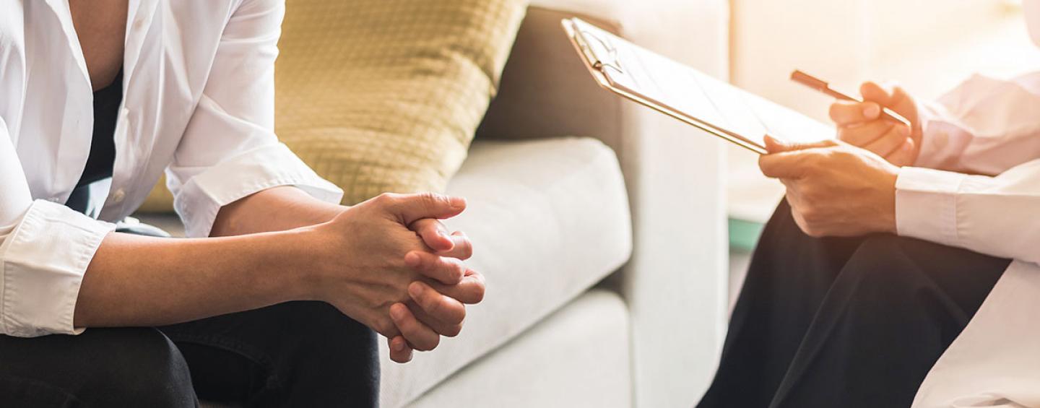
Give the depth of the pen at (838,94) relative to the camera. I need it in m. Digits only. 1.69
